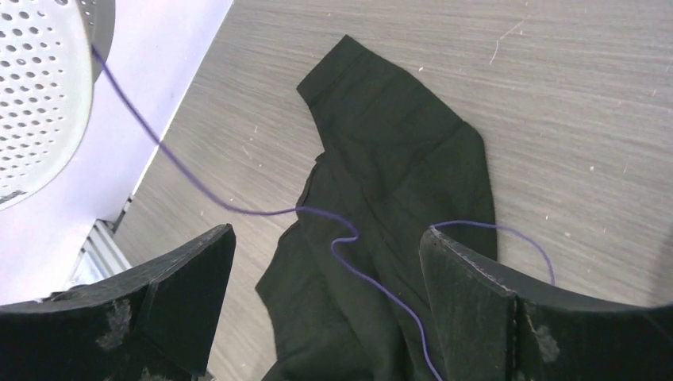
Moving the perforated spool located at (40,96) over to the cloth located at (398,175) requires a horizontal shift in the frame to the right.
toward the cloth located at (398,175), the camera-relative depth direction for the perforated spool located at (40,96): farther
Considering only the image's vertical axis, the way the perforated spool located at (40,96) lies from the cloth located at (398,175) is up.
